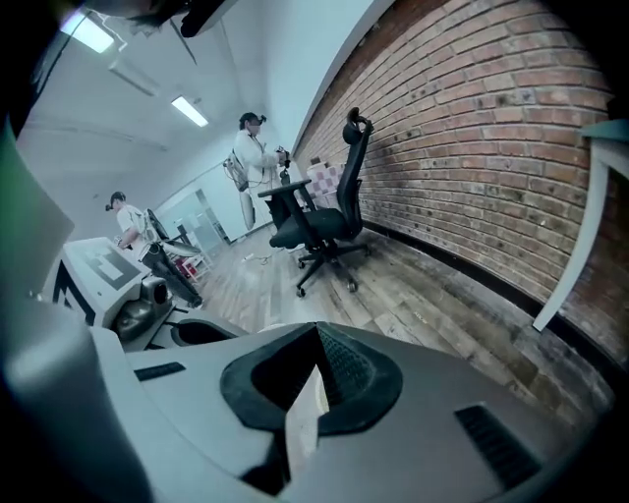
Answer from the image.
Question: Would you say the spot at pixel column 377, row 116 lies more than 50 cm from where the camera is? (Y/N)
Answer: Y.

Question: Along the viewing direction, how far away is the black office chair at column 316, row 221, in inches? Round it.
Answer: 38 in.

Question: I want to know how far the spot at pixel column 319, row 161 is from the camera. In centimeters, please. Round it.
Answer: 179 cm.

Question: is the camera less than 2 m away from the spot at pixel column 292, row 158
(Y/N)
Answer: N.

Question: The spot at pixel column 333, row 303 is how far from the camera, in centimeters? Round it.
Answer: 91 cm.

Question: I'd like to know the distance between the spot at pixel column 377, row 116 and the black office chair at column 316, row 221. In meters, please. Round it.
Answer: 0.82 m.

